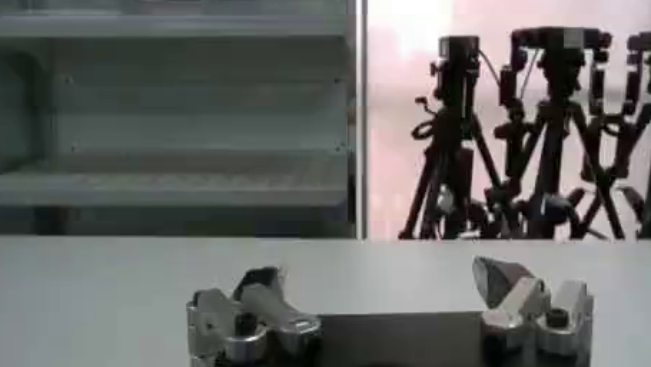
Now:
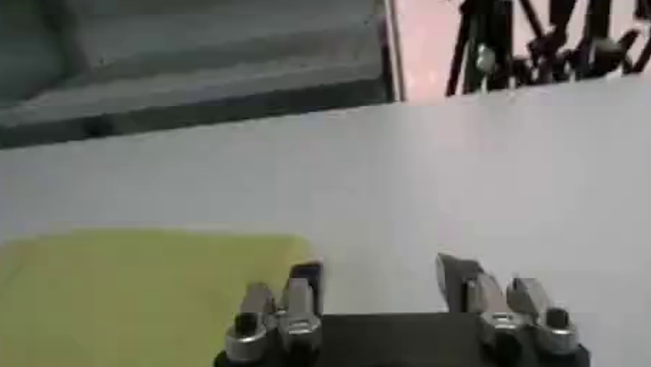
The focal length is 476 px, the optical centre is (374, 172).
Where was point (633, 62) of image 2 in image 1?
[579, 218]
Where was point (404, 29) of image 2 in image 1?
[372, 161]
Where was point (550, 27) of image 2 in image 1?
[505, 178]
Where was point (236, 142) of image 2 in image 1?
[192, 258]
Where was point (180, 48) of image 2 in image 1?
[154, 149]
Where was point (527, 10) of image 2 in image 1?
[486, 161]
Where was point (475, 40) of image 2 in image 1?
[437, 181]
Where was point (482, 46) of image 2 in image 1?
[444, 186]
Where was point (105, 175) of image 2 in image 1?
[49, 276]
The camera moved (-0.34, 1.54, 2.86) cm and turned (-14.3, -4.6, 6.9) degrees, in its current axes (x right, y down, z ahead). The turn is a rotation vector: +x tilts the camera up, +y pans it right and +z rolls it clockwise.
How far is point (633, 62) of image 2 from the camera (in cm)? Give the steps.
Match in image 1: (579, 218)
Lens distortion: small
Without the rotation = (579, 218) rotated by (14.3, 4.6, -6.9) degrees = (626, 69)
Parallax in x = 626 - 633 = -7 px, too small to triangulate
Depth by eye: about 120.8 cm
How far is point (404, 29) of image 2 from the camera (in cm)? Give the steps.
Match in image 1: (372, 161)
Lens distortion: small
Without the rotation = (372, 161) rotated by (14.3, 4.6, -6.9) degrees = (402, 37)
Parallax in y = 37 - 29 = 8 px, too small to triangulate
Depth by eye: about 131.9 cm
